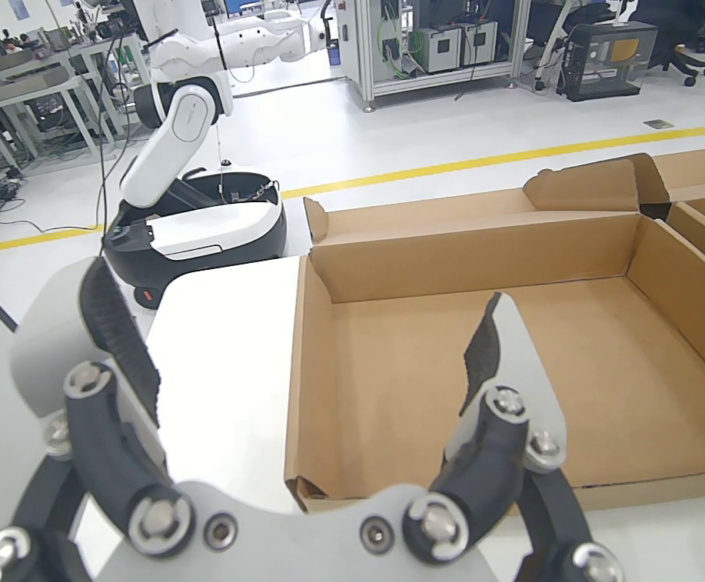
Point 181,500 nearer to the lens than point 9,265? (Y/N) Y
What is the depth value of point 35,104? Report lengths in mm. 2994 mm
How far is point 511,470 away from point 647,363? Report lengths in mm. 315 mm
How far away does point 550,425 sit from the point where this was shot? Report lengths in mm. 90 mm
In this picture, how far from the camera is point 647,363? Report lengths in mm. 316 mm
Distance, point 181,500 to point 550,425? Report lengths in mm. 80 mm
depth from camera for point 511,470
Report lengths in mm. 76 mm
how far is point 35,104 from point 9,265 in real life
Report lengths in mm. 2302 mm
